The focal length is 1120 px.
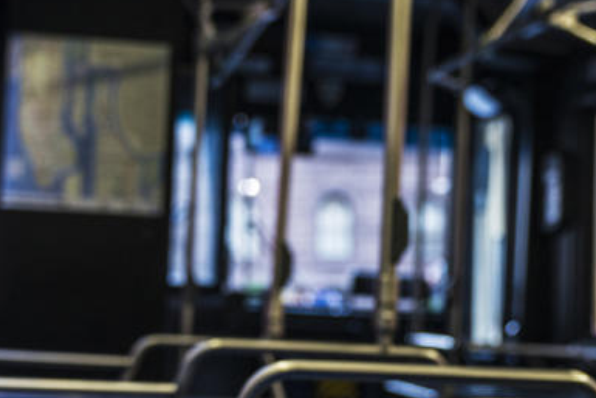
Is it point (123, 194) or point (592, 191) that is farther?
point (592, 191)

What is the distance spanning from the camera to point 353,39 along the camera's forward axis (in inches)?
252

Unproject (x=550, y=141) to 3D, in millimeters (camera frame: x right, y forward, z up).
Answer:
(1479, 6590, 332)

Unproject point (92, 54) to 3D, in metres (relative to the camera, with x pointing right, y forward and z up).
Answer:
(-0.91, 5.03, 0.63)

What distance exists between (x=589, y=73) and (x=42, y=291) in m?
3.23

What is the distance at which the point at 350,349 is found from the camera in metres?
1.89

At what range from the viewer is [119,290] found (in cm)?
492

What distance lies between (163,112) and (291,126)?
259 cm

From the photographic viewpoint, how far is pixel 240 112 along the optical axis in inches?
264

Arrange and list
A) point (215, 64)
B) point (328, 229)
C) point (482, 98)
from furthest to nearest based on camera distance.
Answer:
point (328, 229) > point (482, 98) > point (215, 64)

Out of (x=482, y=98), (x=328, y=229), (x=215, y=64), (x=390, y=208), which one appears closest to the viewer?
(x=390, y=208)

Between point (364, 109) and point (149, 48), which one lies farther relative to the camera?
point (364, 109)

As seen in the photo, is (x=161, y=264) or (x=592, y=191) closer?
(x=161, y=264)

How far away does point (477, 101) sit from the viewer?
6093mm

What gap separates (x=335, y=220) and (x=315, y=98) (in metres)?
2.98

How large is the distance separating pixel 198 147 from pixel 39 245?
3.67 feet

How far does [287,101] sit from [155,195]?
2.54 meters

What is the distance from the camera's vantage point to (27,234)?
192 inches

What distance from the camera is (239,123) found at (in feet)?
22.1

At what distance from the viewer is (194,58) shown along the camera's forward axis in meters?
6.09

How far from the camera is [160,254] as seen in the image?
4.96 m

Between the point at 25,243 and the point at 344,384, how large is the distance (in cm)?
160

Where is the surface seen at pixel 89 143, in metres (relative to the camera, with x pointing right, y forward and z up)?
(-0.91, 4.96, 0.24)
